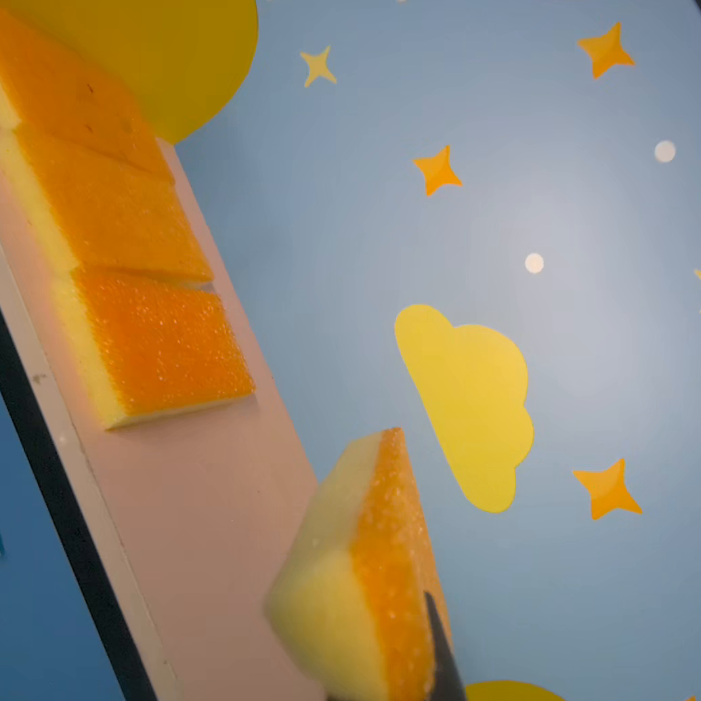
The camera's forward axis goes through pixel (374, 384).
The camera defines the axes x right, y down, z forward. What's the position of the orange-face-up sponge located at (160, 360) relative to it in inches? (-4.5, 0.0, 9.1)
